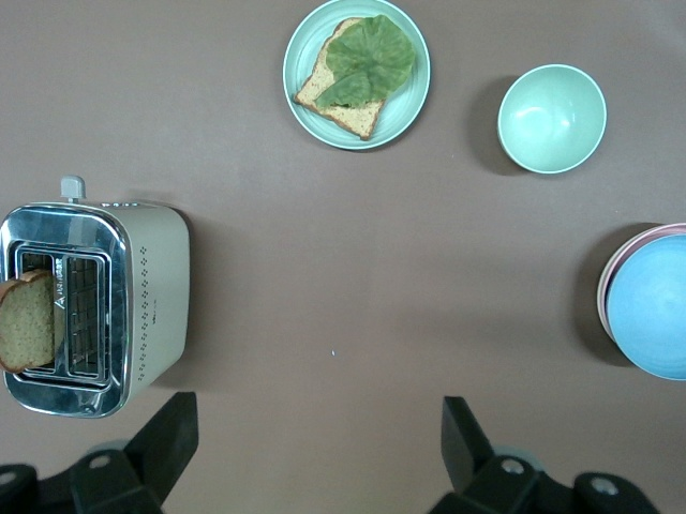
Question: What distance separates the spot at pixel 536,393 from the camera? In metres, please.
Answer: 0.626 metres

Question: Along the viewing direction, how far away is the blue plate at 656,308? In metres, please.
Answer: 0.581 metres

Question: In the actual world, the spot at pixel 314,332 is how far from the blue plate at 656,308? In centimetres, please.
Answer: 49.0 centimetres

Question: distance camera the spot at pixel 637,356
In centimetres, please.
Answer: 58.3 centimetres

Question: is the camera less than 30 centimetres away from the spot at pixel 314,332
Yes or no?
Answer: no

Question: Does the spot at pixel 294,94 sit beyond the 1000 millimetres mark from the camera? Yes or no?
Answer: no

